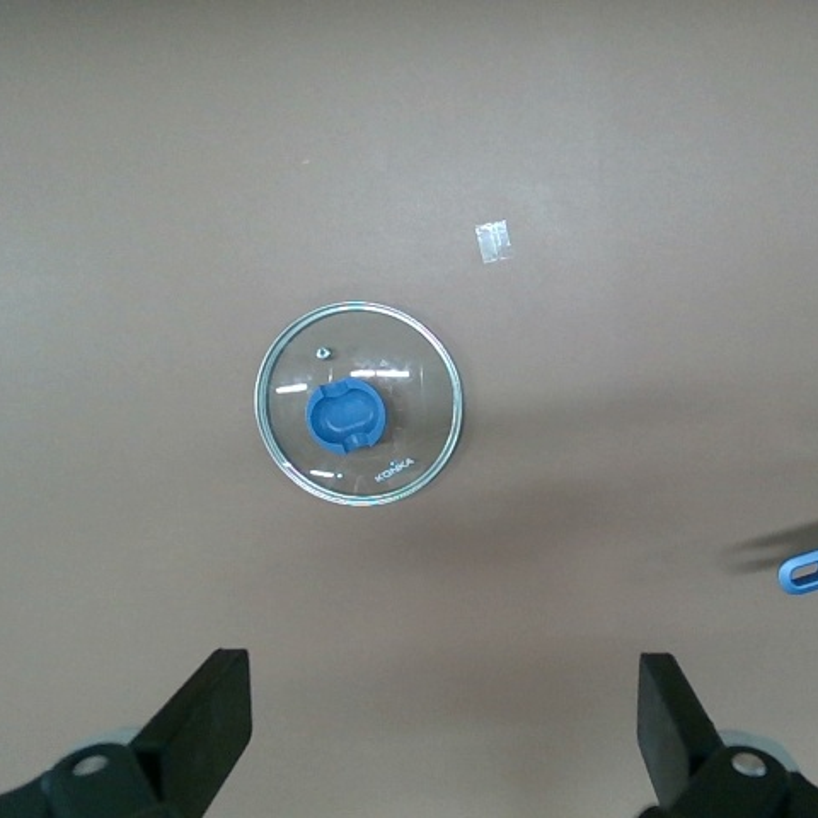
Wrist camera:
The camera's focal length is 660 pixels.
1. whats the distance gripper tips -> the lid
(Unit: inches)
14.7 inches.
